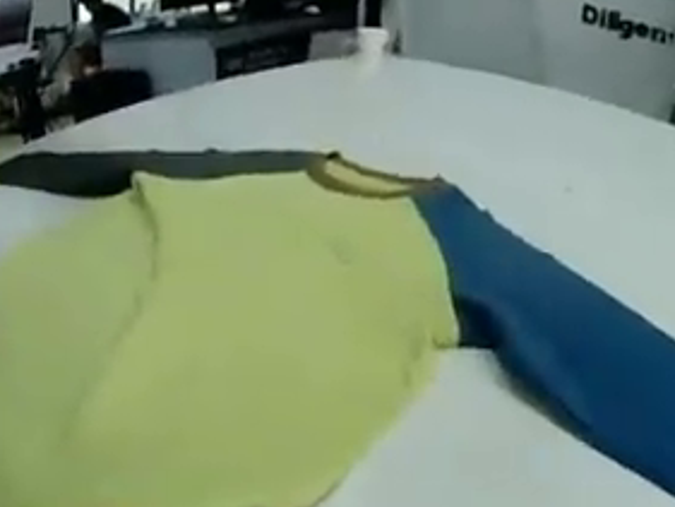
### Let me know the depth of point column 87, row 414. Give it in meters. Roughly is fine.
0.23 m

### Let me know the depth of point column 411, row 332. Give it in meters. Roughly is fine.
0.28 m

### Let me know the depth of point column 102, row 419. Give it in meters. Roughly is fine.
0.23 m

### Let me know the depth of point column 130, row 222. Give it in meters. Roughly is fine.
0.41 m

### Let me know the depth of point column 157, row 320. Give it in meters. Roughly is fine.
0.29 m

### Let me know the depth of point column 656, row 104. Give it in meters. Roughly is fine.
2.11 m

